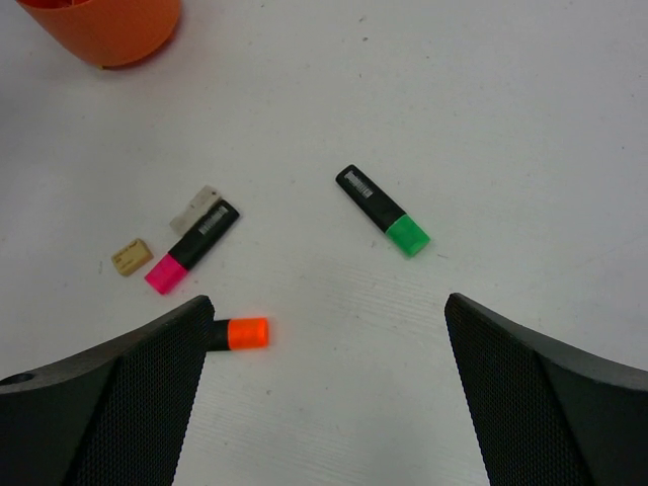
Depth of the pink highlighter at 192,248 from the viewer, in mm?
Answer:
370 mm.
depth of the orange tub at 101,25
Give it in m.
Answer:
Maybe 0.382 m.
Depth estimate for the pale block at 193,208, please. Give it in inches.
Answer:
Somewhere near 15.2 in.
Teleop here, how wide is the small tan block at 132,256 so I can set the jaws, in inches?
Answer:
About 1.0 in.
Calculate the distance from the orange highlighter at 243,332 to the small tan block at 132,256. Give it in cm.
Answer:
Just about 13.6 cm.
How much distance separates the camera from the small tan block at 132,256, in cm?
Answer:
The camera is 37.7 cm from the small tan block at 132,256.
